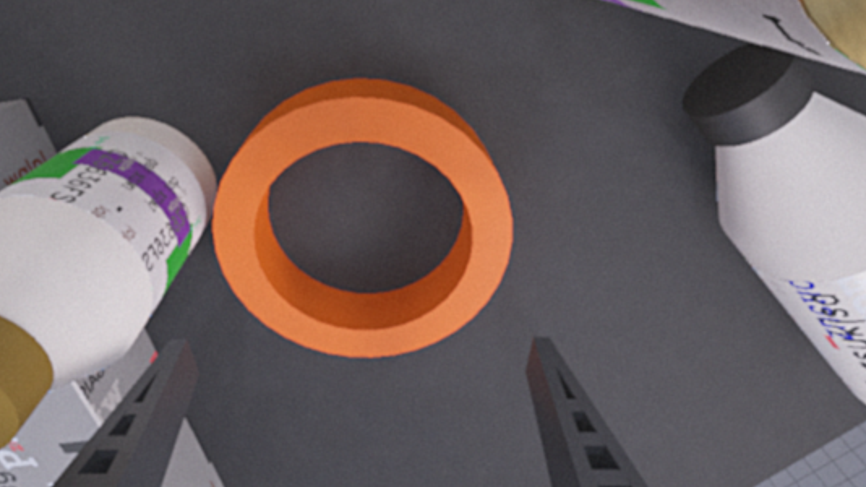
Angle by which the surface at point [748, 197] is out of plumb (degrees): 25
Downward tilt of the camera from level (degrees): 59
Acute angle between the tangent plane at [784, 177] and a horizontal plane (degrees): 35
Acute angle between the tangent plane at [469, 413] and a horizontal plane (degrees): 0
